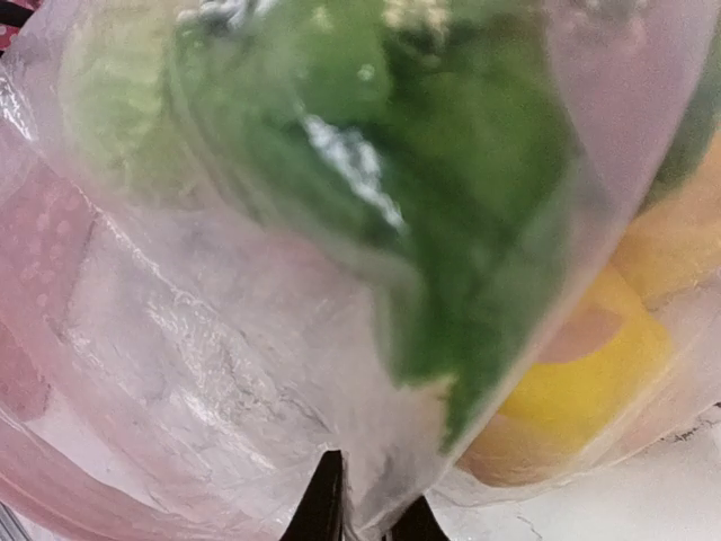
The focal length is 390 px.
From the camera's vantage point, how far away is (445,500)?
13.4 cm

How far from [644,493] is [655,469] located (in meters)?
0.01

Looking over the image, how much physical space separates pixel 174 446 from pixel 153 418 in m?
0.02

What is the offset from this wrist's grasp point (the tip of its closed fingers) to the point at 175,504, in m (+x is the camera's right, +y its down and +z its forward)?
(-0.095, 0.072, 0.068)

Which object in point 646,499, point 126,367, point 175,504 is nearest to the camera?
point 646,499

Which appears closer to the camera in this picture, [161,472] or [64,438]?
[161,472]

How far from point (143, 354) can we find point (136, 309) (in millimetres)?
25

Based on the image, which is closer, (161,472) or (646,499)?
(646,499)

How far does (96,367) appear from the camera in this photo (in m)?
0.19

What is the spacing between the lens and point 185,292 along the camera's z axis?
0.18 metres

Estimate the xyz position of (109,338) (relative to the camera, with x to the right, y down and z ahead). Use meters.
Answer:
(-0.138, 0.040, 0.189)

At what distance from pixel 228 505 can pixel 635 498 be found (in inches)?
7.21

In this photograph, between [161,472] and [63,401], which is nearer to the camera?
[161,472]

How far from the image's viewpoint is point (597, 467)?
0.396ft

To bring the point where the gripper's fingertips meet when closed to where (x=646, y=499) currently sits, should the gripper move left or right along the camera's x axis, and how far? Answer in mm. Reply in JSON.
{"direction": "right", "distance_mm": 122}

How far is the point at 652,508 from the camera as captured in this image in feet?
0.35

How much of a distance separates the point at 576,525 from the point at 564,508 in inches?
0.44

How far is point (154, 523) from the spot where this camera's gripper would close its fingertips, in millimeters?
160

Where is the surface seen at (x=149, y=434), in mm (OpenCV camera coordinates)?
(-107, 88, 172)

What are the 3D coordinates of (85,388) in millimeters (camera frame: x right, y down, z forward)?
(-162, 73, 189)

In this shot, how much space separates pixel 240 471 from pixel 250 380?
0.146ft

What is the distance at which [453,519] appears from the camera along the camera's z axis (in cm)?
13.1

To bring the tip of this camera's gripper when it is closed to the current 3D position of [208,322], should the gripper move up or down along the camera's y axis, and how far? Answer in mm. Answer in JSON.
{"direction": "up", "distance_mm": 25}

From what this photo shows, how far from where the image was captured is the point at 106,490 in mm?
176

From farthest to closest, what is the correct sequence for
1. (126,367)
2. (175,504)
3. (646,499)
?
1. (126,367)
2. (175,504)
3. (646,499)

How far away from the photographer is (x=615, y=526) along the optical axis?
0.11 meters

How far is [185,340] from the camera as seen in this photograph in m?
0.18
